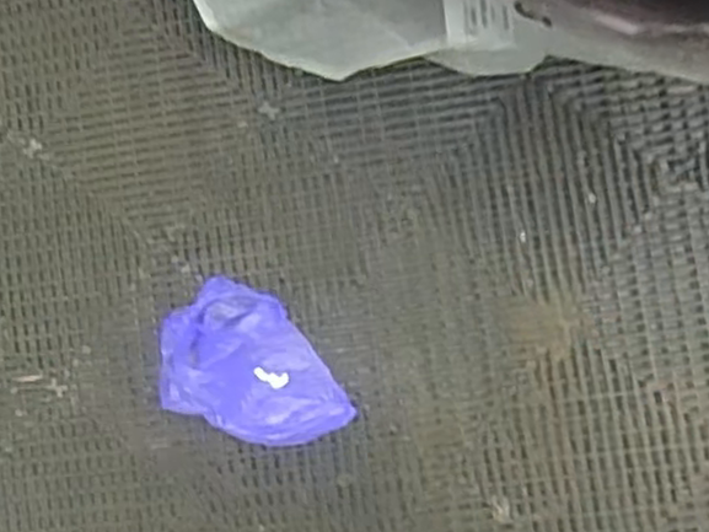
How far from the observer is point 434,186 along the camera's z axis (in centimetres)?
101.1

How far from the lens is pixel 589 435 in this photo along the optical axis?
0.983 meters

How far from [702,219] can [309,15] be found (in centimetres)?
48.8

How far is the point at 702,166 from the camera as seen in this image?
102.3 centimetres

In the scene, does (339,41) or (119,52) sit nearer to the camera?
(339,41)

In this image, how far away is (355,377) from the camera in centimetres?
98.3

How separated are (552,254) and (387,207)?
185 millimetres

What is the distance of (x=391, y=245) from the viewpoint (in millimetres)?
1002

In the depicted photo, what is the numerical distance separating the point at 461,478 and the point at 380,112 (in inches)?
16.26

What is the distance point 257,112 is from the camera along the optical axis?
1010 mm

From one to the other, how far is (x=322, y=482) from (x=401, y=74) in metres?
0.468

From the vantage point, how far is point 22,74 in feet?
3.329

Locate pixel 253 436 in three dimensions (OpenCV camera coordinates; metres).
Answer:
(-0.110, 0.186, 0.944)

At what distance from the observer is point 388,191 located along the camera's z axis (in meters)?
1.005

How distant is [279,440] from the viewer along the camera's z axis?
3.112ft

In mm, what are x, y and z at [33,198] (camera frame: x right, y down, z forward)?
(-376, -80, 994)

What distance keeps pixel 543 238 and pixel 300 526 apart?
0.413m

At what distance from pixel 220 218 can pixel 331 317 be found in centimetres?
17.0

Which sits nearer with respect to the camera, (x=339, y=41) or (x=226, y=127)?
(x=339, y=41)

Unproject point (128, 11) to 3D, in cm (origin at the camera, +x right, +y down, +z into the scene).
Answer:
(-26.6, -29.8, 101.9)
